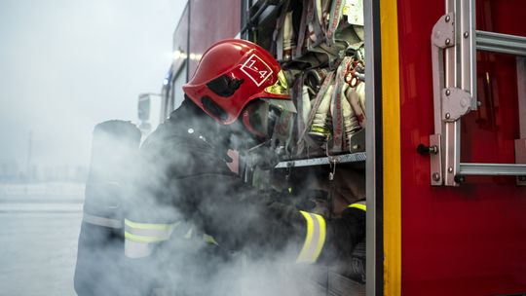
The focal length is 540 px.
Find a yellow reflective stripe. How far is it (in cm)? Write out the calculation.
Location: (313, 238)
Edge pixels: (309, 262), (317, 214)
Span in the image = √((317 − 309)² + (262 − 214)²) = 49 px
True span ≈ 12.0 cm
Distance = focal length × true span / span in the image = 540 × 12.0 / 49 = 132.2 cm
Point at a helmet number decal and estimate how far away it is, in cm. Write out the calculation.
Location: (256, 69)
Edge pixels: (246, 60), (266, 79)
Span in the image = √((266 − 246)² + (79 − 60)²) = 28 px
True span ≈ 8.0 cm
Distance = focal length × true span / span in the image = 540 × 8.0 / 28 = 154.3 cm
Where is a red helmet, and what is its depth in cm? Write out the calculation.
Location: (236, 80)
Edge pixels: (183, 86), (283, 74)
Span in the image = √((283 − 183)² + (86 − 74)²) = 101 px
True span ≈ 29.8 cm
Distance = focal length × true span / span in the image = 540 × 29.8 / 101 = 159.3 cm
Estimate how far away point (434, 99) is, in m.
1.205
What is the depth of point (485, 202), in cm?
123.6
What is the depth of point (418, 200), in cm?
118.6
